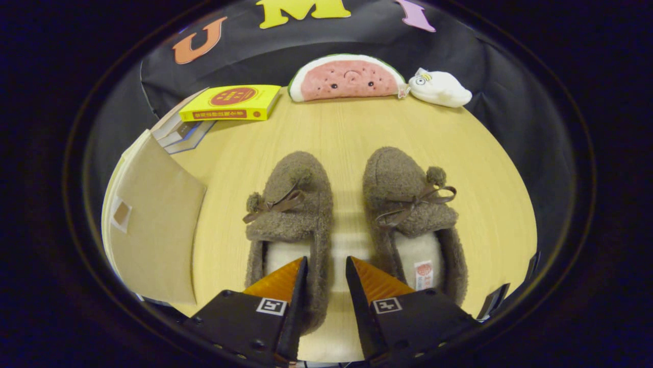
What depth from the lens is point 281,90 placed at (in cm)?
45.8

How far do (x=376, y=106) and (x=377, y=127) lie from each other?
100mm

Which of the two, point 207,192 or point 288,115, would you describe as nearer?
point 207,192

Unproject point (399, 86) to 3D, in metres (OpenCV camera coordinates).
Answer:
(0.178, -0.298, 0.323)

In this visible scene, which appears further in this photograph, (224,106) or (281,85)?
(281,85)

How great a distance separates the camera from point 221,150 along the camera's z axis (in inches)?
11.77

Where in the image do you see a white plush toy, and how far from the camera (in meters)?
(438, 88), 0.282 meters

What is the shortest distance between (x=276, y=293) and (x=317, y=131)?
0.29 m

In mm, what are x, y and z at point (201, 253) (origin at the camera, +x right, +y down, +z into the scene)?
(-203, 120, 172)

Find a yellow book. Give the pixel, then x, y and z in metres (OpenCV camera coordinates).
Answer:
[229, 102], at (-0.255, -0.242, 0.300)

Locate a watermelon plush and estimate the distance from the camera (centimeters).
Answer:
[347,79], 30.2 centimeters

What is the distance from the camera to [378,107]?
33.8 centimetres

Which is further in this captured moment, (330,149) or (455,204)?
(330,149)

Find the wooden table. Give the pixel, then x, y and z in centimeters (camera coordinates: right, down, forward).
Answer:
[331, 128], at (0.1, -12.8, 29.8)

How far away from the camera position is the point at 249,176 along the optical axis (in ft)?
0.81

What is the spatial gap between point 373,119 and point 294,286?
33.9cm

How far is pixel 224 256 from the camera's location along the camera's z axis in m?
0.17

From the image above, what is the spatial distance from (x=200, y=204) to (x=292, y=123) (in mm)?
260

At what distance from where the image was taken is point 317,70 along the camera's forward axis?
0.943 feet

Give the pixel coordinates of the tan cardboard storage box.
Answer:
(153, 230)

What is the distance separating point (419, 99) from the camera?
36.5 centimetres

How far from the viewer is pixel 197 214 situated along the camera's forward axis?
20.6cm
